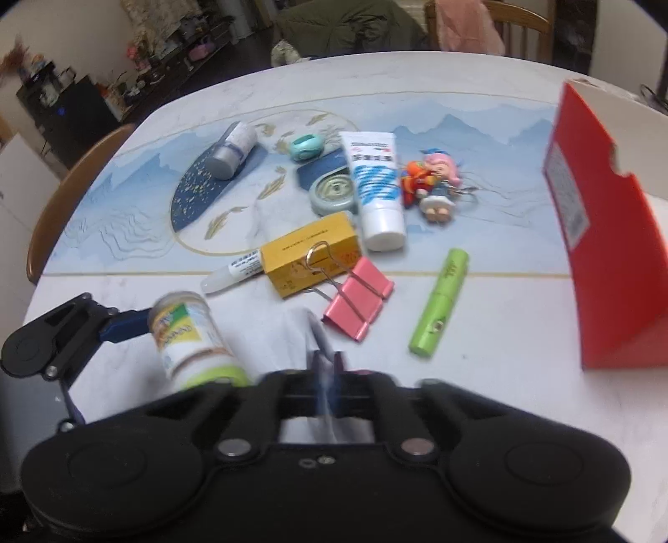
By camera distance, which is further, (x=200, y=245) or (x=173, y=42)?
(x=173, y=42)

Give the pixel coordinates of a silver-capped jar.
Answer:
(232, 150)

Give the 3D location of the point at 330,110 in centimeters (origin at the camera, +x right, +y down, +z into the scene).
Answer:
(0.3, -23.2, 36.7)

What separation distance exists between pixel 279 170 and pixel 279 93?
21.3 centimetres

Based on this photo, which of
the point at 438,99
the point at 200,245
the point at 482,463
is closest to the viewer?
the point at 482,463

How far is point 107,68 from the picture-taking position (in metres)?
1.720

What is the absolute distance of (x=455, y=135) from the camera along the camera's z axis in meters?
0.295

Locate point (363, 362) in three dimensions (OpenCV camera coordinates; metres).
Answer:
(0.024, 0.052, 0.205)

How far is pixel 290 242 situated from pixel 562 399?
0.227 meters

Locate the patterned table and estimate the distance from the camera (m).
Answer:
(501, 334), 0.191 m

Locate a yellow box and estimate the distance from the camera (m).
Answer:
(316, 260), 0.222 m

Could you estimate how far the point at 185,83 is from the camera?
2.575m

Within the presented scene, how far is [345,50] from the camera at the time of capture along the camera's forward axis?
938 mm

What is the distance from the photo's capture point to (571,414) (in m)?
0.150

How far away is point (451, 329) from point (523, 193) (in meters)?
0.157

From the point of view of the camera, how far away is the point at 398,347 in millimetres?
205

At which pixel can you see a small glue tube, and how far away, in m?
[234, 274], 0.249 m

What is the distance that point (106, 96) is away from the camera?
1724 mm

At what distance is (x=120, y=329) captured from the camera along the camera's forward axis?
0.529 feet

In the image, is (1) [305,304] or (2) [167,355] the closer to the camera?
(2) [167,355]

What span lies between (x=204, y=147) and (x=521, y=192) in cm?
41.1
